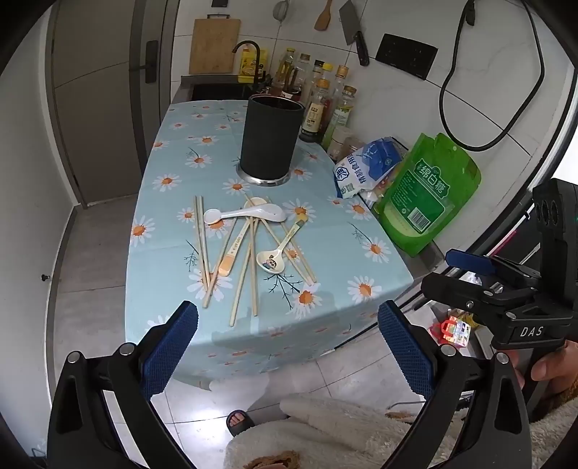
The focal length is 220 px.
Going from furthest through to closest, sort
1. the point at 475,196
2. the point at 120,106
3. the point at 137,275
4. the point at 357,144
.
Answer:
the point at 120,106, the point at 357,144, the point at 475,196, the point at 137,275

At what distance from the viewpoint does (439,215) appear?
0.336m

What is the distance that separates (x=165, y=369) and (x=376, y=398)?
1339 millimetres

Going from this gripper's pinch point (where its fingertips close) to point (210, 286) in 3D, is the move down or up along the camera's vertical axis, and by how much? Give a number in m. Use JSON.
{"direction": "down", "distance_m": 0.025}

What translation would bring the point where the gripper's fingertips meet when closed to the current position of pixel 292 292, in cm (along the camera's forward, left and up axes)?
(17.4, -0.3, -3.6)

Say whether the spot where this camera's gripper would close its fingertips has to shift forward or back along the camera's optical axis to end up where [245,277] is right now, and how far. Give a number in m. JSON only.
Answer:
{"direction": "forward", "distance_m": 0.172}

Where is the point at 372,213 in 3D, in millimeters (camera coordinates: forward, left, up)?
(467, -183, 61)

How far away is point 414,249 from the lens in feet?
1.285

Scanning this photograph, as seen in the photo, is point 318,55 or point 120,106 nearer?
point 318,55

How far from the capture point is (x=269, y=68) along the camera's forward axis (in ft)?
3.366

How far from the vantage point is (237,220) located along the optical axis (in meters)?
0.365

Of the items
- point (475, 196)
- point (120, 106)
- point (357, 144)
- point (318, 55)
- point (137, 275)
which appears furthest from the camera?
point (120, 106)

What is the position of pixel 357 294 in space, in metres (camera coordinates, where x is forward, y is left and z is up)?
(0.323, -0.103, -0.082)

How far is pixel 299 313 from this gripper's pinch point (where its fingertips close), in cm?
16.7

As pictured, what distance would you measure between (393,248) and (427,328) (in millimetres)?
1315

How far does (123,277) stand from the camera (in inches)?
41.58

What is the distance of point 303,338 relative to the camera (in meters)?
0.377

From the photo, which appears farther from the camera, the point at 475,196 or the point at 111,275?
the point at 111,275

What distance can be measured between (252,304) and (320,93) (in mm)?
554

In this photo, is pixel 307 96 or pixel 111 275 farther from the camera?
pixel 111 275

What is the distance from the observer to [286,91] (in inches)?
26.46

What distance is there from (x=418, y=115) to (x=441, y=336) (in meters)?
1.472

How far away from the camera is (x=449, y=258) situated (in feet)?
0.639

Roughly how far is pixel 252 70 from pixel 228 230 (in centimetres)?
116.0

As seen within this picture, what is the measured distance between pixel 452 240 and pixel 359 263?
201 millimetres

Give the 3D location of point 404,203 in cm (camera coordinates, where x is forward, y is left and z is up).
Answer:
(38.7, -22.2, 7.4)

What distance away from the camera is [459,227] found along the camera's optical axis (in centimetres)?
33.0
